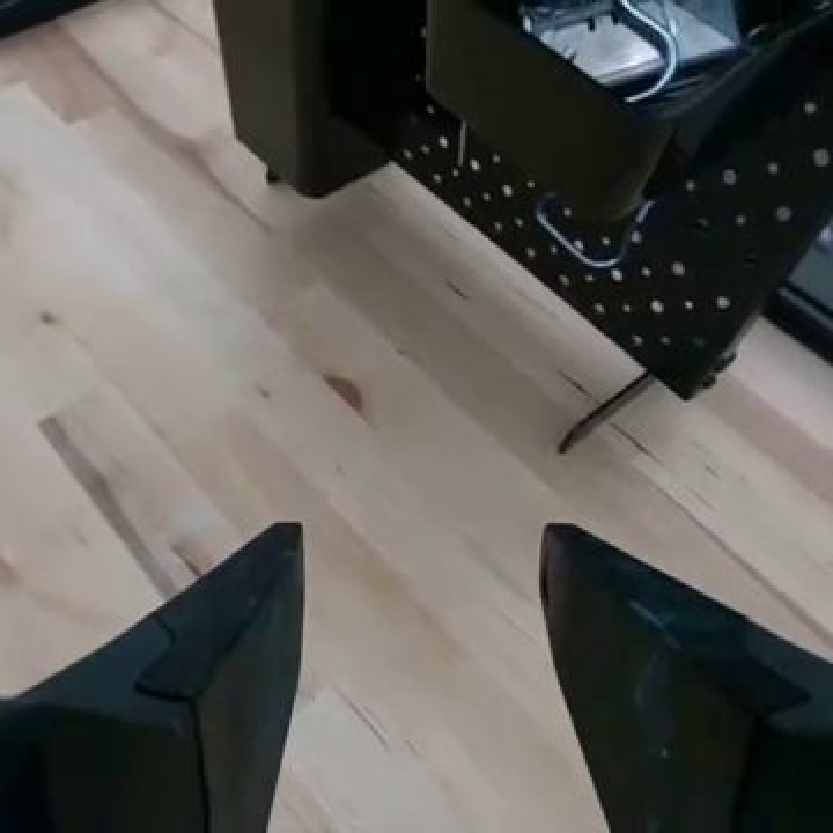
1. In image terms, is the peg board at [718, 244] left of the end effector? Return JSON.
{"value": false}
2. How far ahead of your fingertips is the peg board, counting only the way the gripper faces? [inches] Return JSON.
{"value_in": 8.8}
